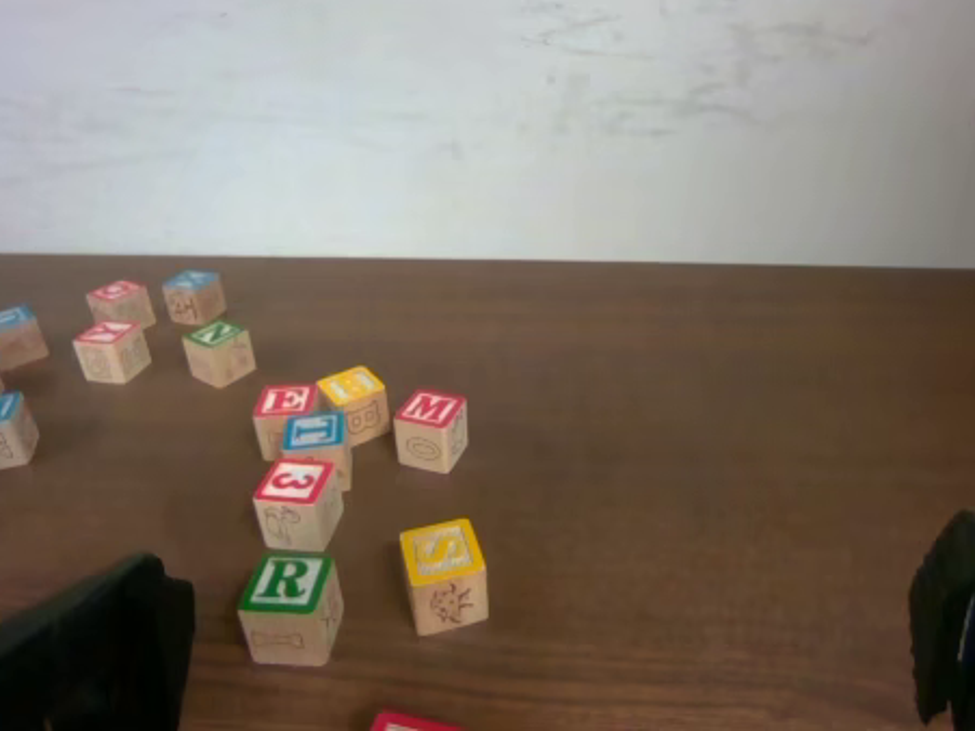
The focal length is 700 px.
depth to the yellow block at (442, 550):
0.289 meters.
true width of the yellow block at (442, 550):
0.030 meters.
